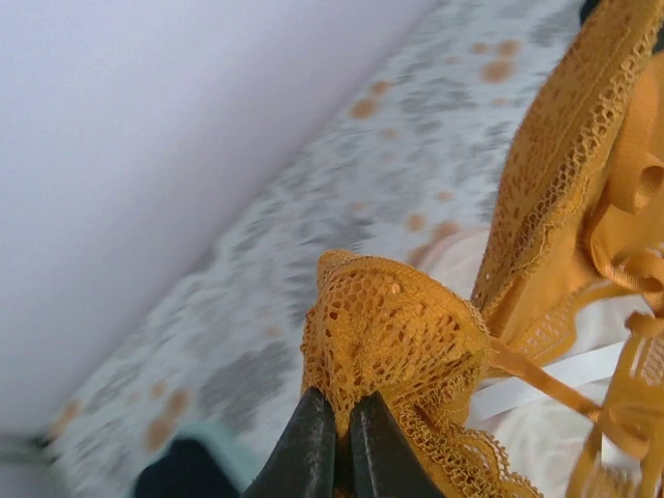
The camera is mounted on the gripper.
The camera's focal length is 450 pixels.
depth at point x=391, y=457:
61mm
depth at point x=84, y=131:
446mm
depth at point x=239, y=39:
501mm
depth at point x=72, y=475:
544mm
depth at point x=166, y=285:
620mm
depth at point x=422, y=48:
642mm
